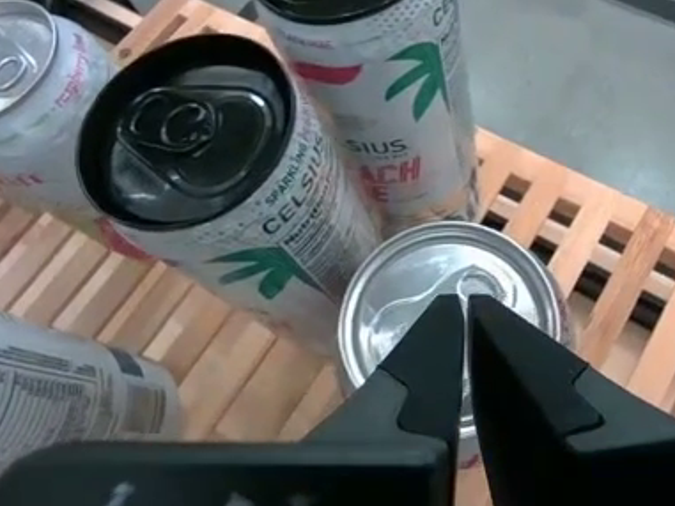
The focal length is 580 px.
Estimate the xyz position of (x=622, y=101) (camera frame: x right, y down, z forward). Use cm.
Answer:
(71.8, -38.2, 135.0)

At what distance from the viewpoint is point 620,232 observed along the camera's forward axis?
0.843 ft

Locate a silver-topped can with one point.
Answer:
(449, 294)

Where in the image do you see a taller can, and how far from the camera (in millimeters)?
(378, 55), 149 millimeters

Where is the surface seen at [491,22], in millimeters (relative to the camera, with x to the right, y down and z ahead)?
(429, -645, 1532)

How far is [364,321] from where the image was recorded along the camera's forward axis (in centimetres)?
14.3

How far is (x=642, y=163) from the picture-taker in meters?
1.278

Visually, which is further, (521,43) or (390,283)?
(521,43)

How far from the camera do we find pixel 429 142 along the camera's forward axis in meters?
0.190

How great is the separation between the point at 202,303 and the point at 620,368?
0.201 m

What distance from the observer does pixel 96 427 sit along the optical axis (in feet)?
0.718

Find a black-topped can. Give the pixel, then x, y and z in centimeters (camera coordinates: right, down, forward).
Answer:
[218,177], at (-2.6, -1.7, 13.2)

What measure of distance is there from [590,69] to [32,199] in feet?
4.824

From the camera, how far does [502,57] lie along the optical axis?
4.856 feet

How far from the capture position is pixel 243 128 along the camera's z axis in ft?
0.445

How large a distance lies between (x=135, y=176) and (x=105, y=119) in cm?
2.0

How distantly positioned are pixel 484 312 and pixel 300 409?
0.615 feet

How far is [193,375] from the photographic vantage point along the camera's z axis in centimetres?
28.4

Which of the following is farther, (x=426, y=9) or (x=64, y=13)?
(x=64, y=13)

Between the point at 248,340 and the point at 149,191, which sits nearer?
the point at 149,191
